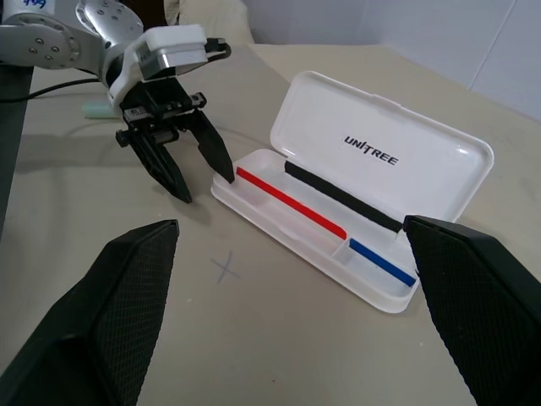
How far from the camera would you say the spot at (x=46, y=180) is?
292 mm

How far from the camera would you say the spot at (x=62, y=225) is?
258 mm

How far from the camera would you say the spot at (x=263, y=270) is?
247 mm

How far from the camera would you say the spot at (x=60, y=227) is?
257 mm

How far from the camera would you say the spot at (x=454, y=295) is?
76 mm

